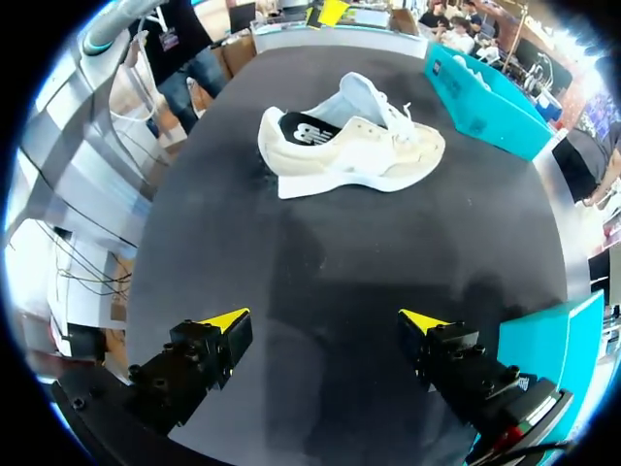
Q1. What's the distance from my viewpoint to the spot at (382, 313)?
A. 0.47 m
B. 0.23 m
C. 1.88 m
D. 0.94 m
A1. B.

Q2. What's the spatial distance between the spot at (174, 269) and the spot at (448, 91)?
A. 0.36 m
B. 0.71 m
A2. B.

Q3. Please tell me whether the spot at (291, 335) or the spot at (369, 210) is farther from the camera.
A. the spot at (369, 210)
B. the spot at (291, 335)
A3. A.

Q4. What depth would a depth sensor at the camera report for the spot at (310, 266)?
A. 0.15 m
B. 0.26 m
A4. B.

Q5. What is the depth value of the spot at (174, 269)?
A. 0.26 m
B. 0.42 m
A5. A.

